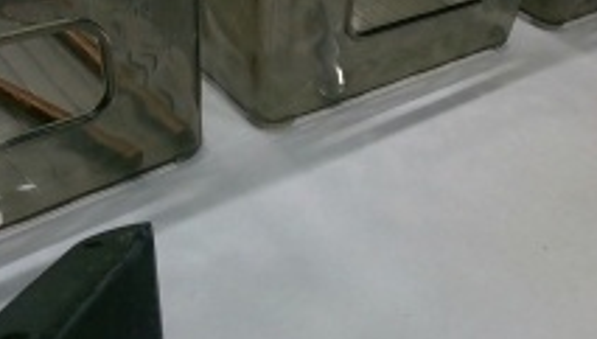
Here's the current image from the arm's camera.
(1) quick q: pixel column 43, row 247 under 40 cm from the cam? (yes/no)
Solution: Yes.
(2) Which lies at a shorter distance from the camera: pixel column 43, row 15 or pixel column 284, row 152?
Solution: Pixel column 43, row 15.
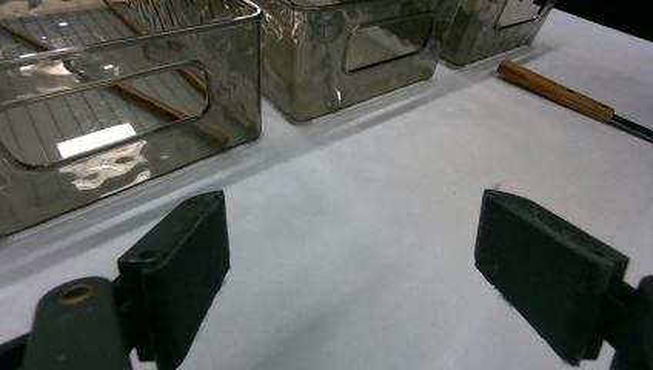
(3) quick q: pixel column 259, row 47 under 10 cm from the cam? (yes/no)
Solution: No.
(4) Which lies at a shorter distance from the camera: pixel column 362, row 144 or pixel column 30, row 250?
Solution: Pixel column 30, row 250.
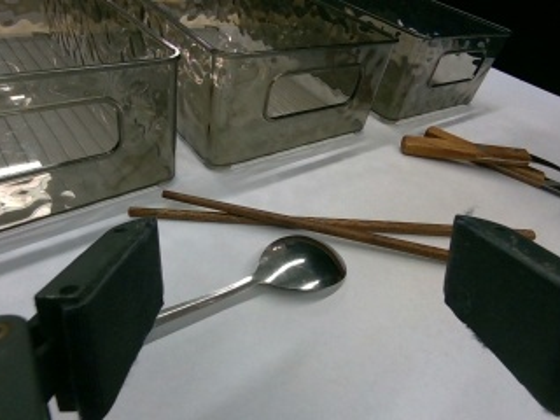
(5) quick q: pixel column 513, row 217 under 17 cm from the cam? (yes/no)
Solution: No.
(6) Which lies at a shorter distance from the camera: pixel column 168, row 342 or pixel column 482, row 230?
Solution: Pixel column 482, row 230.
